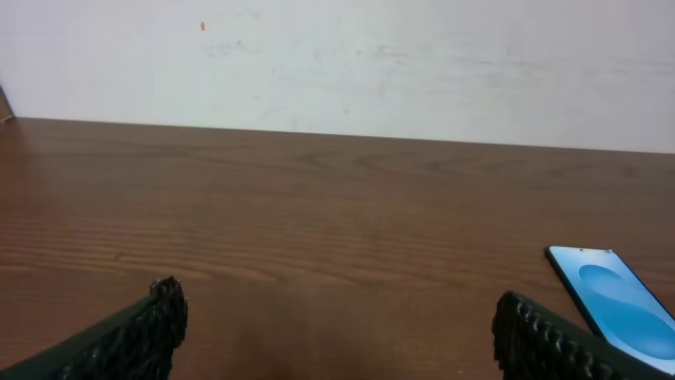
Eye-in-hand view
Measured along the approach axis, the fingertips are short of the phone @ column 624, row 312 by 15 cm.
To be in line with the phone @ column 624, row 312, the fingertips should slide 25 cm to the right.
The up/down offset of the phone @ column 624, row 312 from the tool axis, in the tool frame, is 16 cm down.
